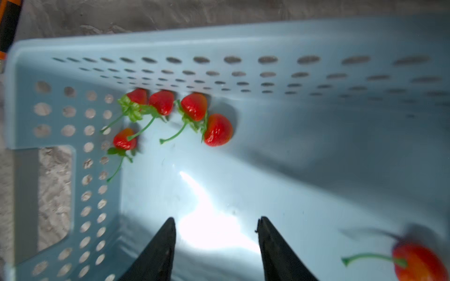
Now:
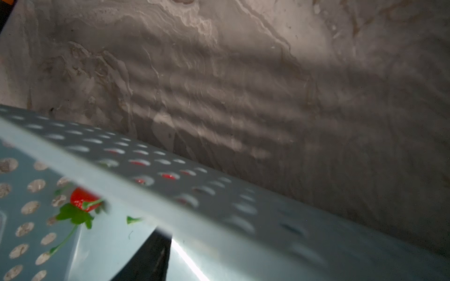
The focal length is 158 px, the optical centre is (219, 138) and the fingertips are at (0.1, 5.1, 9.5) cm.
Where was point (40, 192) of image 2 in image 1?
[92, 136]
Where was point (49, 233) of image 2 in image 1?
[103, 170]
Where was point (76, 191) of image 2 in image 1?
[116, 136]
